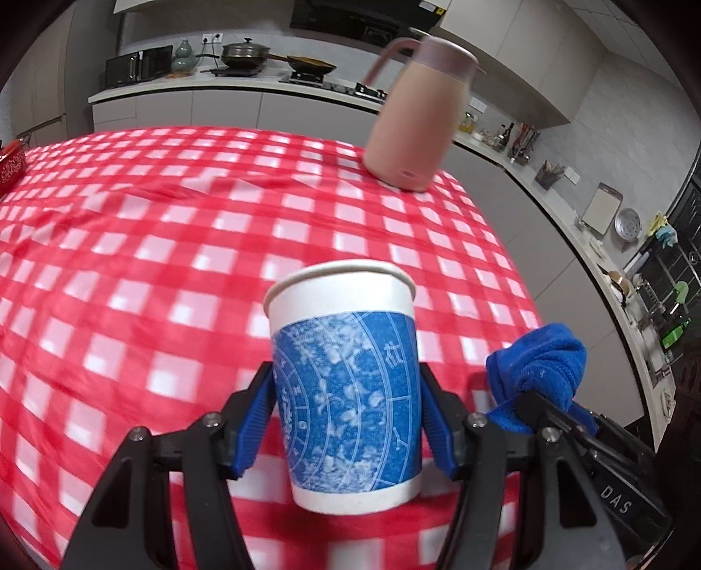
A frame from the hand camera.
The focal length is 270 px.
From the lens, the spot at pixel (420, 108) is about 296 mm away.
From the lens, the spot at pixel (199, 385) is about 153 mm away.
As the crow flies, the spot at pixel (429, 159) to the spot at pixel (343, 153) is 166 mm.
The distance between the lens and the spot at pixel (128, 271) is 182 mm.
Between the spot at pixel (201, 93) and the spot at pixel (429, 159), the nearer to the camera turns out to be the spot at pixel (429, 159).
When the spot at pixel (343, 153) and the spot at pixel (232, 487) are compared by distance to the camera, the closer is the spot at pixel (232, 487).
